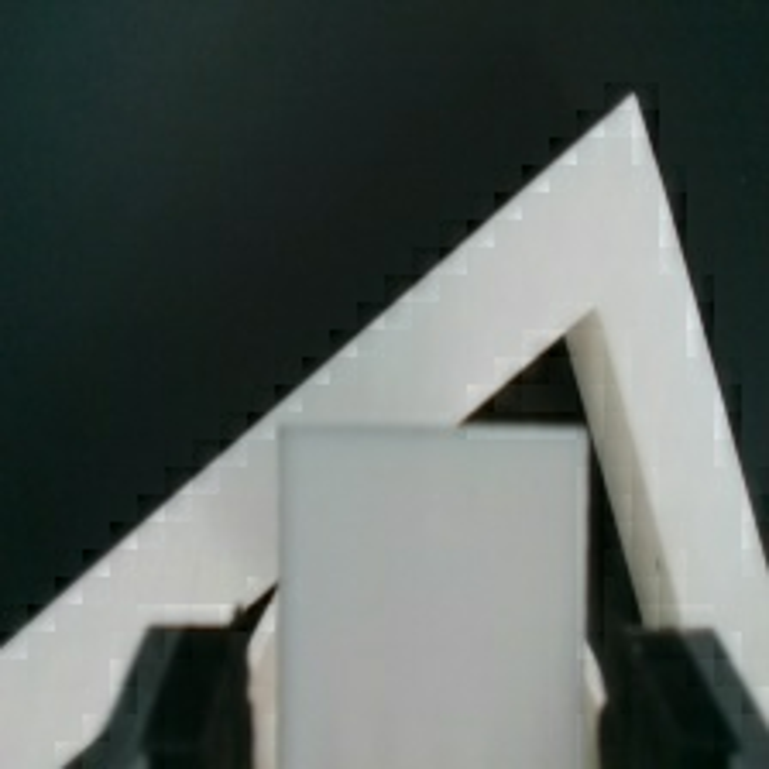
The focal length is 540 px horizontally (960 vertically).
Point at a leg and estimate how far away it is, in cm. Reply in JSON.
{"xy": [430, 568], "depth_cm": 6.4}
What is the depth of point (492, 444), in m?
0.064
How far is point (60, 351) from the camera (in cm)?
15.5
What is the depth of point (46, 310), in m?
0.155
